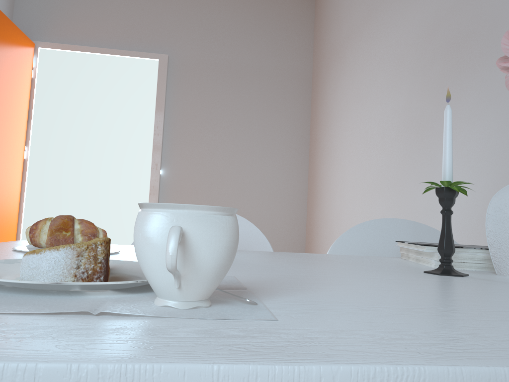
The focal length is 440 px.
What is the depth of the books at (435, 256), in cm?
90.1
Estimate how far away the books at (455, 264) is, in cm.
90.4
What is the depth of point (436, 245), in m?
0.90
